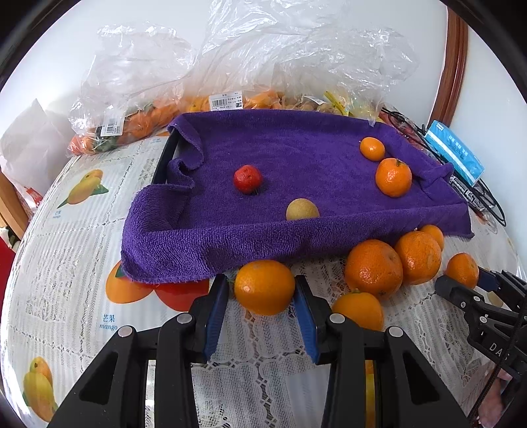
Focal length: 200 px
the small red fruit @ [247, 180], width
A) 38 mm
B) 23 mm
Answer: B
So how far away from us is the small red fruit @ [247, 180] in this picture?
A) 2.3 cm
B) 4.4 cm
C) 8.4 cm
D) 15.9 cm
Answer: D
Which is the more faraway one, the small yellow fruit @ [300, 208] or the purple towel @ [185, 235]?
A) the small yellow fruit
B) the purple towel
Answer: A
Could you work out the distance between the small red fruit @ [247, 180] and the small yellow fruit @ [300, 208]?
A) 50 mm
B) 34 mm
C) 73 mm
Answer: A
